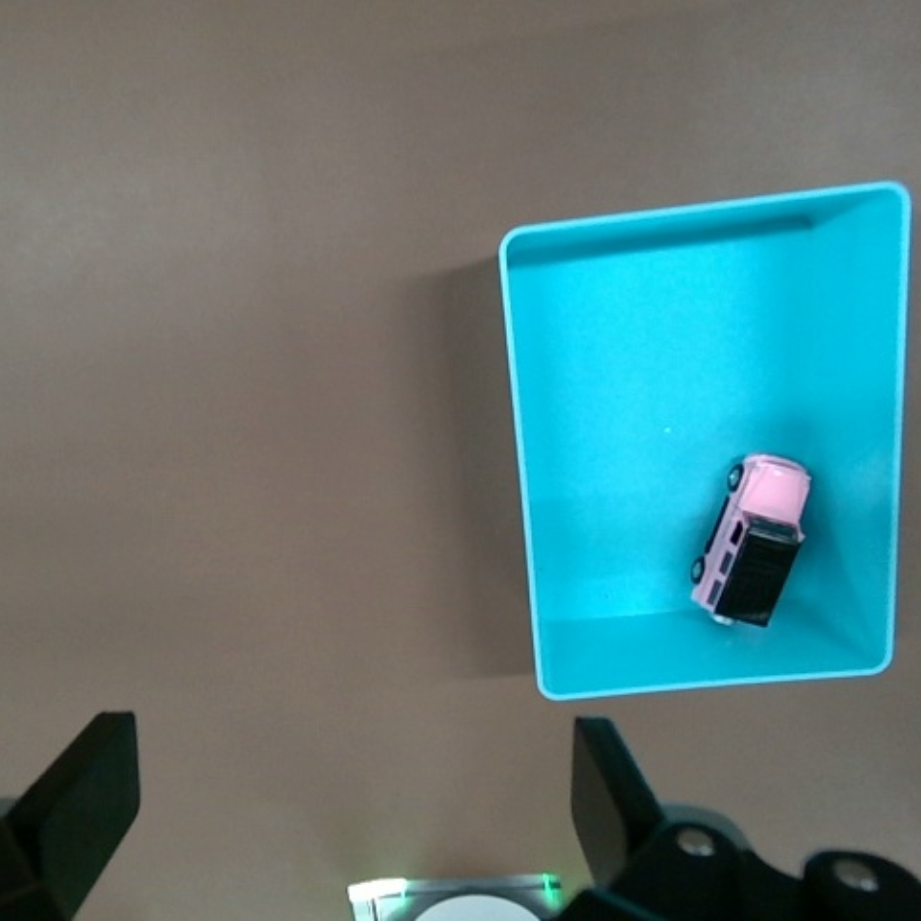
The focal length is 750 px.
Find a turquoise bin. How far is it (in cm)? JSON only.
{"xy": [685, 340], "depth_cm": 52.3}
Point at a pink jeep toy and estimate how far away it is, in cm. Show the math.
Location: (741, 570)
Opposite edges: (720, 622), (784, 460)
Apparent span = √((784 − 720)² + (622 − 460)²) = 174 px
Actual span ≈ 12.1 cm
Distance = focal length × actual span / apparent span = 750 × 12.1 / 174 = 52.2 cm
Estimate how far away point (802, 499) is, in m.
0.510
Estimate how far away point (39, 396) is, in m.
0.566
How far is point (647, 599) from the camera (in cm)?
56.5
